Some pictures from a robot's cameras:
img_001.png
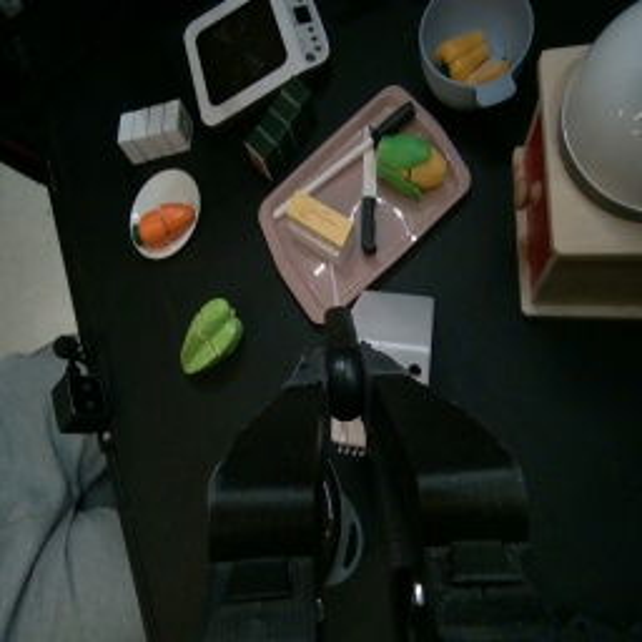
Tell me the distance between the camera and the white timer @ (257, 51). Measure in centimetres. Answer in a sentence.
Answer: Measured from the camera, the white timer @ (257, 51) is 50.8 centimetres away.
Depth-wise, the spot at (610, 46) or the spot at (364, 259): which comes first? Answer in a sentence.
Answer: In the depth comparison of the spot at (610, 46) and the spot at (364, 259), the closer one is the spot at (610, 46).
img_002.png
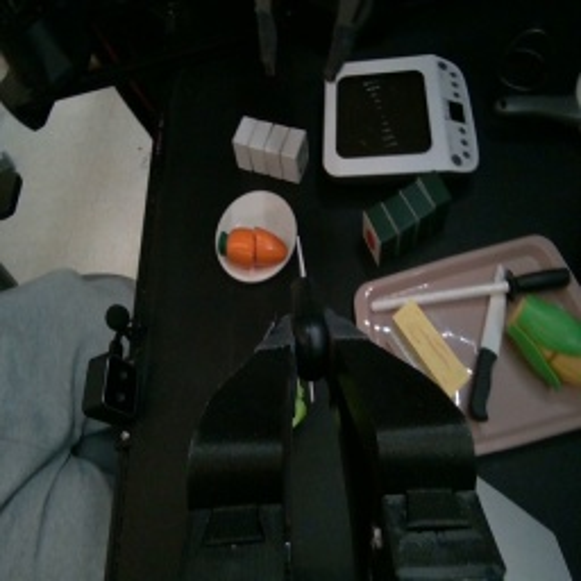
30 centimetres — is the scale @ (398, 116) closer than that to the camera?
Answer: no
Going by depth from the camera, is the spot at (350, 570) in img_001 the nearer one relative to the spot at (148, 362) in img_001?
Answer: yes
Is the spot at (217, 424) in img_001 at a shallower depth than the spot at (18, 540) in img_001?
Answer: yes
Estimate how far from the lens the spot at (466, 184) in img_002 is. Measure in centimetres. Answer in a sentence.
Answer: From the look of it, the spot at (466, 184) in img_002 is 40.8 centimetres from the camera.
